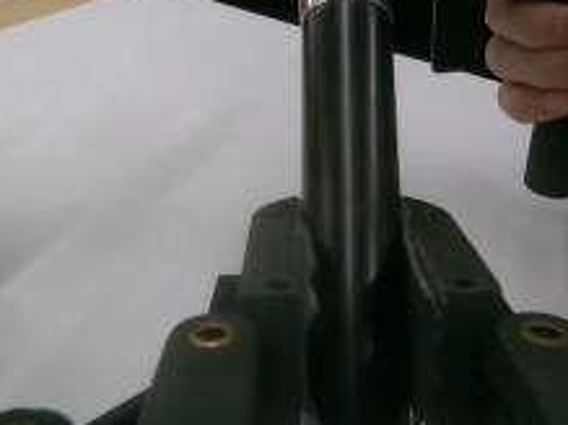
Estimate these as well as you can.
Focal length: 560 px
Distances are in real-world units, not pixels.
how far between point [291, 405] and point [37, 314]
A rough figure will do. Reply in plain English.
18 cm or so.
Which one is more distant from the lens: point [216, 263] or point [447, 89]? Reply in plain English.
Point [447, 89] is deeper.
Which lies at a shorter distance from the camera: point [291, 405] or point [193, 239]? Reply in plain English.
Looks like point [291, 405].
What's the depth to point [447, 47]? A rough figure will do. Reply in plain English.
Looks like 20 cm.
Under 3 cm from the camera, point [431, 301]?
No
How far is point [37, 314] from me, looking through this camera? A rough figure will do. Reply in plain English.
I'd say 23 cm.
